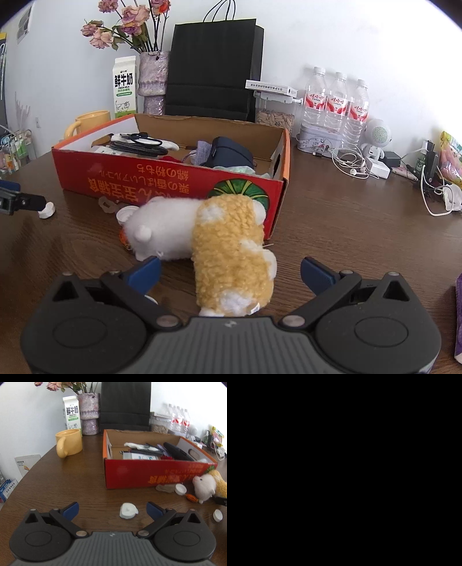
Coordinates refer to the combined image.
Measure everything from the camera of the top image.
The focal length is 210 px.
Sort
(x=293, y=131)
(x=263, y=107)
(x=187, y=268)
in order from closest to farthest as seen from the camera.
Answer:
(x=187, y=268) → (x=263, y=107) → (x=293, y=131)

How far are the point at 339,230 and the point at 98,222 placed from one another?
0.292m

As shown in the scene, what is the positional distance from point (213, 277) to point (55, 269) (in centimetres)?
16.7

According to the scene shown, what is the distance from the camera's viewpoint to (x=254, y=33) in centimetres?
38.9

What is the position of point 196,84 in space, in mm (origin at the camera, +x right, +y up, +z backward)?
(-95, 340, -515)

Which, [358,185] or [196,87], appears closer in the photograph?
[358,185]

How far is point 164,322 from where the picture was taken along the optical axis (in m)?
0.055

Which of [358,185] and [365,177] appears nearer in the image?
[358,185]

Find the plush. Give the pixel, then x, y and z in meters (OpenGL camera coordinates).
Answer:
(228, 244), at (-0.002, -0.024, -0.136)

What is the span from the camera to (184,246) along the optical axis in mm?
161

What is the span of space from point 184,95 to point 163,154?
0.342 m

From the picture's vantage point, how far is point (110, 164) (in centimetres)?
21.0

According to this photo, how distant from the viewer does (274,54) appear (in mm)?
496

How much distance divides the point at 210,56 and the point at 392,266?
59.4 cm

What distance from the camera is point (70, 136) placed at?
0.365 metres

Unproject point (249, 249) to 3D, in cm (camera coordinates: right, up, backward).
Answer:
(1.2, -2.7, -13.4)

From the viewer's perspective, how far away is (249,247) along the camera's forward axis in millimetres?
135

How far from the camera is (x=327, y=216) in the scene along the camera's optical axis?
0.272m
